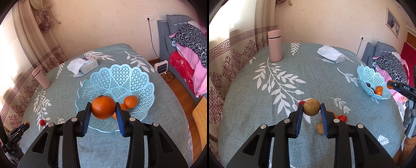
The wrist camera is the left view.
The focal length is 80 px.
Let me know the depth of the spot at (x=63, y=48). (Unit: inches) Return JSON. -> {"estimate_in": 42.5}
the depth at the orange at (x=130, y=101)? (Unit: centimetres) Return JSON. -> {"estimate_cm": 18.2}
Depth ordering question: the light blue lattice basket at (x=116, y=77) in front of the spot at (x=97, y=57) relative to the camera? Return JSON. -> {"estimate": true}
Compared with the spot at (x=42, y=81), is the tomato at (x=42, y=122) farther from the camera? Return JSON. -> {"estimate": false}
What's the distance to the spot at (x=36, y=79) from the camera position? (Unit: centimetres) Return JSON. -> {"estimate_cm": 56.1}
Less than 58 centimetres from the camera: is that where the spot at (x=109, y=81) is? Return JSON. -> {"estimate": true}
